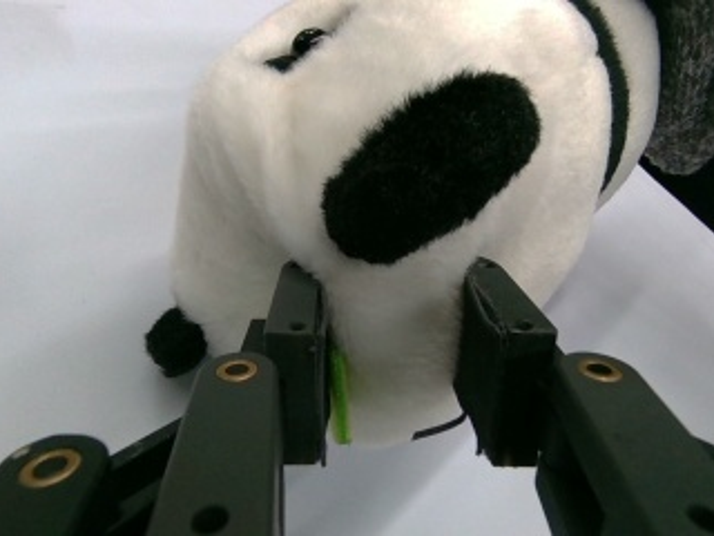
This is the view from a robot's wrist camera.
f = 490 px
1. Please report the distance between the lens and the point at <266, 327>.
1. 157 millimeters 2. 77 millimeters
2
2. Please report the distance between the lens and the point at <110, 409>.
1. 485 millimeters 2. 146 millimeters 3. 266 millimeters
2
3. Please report the distance between the lens and the point at <134, 27>.
1. 540 millimeters 2. 128 millimeters 3. 263 millimeters
3
4. Please report the distance between the lens and the point at <645, 400>.
1. 31 millimeters 2. 64 millimeters
2
5. Please report the distance between the lens and the point at <445, 146>.
1. 188 millimeters 2. 97 millimeters
2
6. Please report the distance between the lens and the point at <235, 173>.
1. 92 millimeters 2. 43 millimeters 3. 20 millimeters
1
7. How far off is the point at <565, 450> from whoever took this picture?
1. 22 millimeters 2. 39 millimeters 3. 12 millimeters 4. 70 millimeters
4
